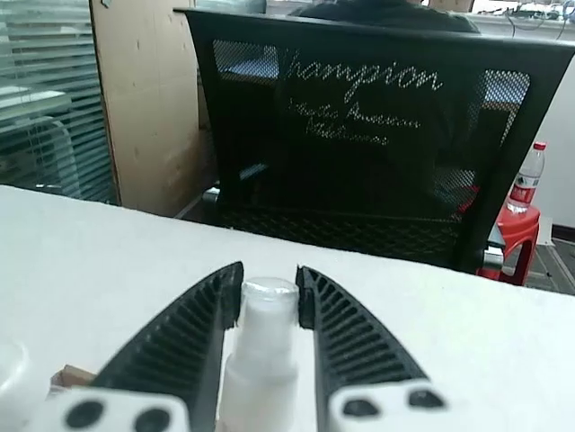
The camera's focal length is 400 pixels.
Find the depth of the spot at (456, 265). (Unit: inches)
26.8 in
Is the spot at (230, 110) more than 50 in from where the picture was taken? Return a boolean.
False
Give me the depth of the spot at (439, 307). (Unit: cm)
38.6 cm
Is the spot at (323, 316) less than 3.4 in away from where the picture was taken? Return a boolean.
False
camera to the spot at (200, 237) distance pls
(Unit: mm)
460 mm
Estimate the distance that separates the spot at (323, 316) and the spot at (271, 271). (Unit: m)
0.303 m
